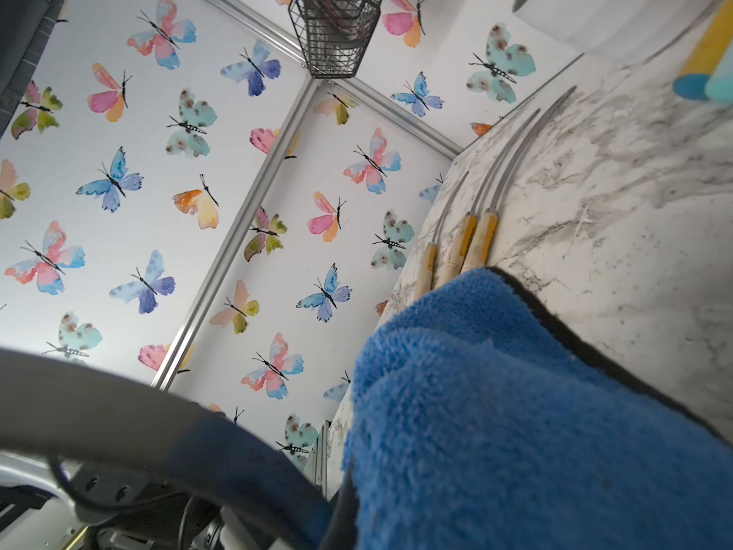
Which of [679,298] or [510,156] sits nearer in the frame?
[679,298]

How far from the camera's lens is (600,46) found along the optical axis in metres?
0.253

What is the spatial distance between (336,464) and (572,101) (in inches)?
25.04

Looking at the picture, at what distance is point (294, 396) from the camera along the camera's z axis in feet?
2.593

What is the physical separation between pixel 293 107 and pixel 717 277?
0.763 metres

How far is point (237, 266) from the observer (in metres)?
0.768

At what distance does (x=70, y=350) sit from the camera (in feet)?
2.372

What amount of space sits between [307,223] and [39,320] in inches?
24.43

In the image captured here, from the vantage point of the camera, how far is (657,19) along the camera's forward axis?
22.3 centimetres

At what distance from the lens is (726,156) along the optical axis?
0.161 meters

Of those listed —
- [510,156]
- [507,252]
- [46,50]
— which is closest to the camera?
[507,252]

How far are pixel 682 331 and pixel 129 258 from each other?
929 millimetres

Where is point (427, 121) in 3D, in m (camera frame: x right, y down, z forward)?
(0.151, -0.351, 0.744)

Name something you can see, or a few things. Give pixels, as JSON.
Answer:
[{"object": "blue terry rag", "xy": [533, 428]}]

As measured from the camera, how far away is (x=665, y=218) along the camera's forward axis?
179 millimetres

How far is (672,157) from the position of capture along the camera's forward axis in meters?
0.192

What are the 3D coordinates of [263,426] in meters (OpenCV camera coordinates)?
(-0.256, 0.353, 0.782)

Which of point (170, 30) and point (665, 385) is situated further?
point (170, 30)
